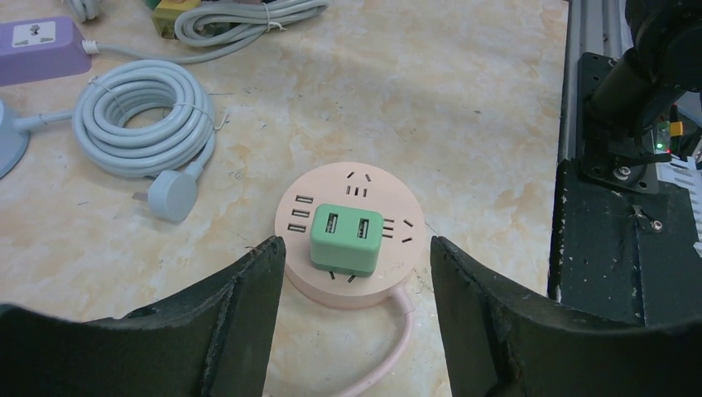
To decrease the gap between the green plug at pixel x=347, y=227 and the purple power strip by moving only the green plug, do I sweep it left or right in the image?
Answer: left
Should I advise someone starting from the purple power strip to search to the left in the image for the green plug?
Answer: no
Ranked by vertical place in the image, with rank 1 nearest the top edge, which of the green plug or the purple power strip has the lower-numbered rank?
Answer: the purple power strip
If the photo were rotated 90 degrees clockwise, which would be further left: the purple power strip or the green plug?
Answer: the green plug
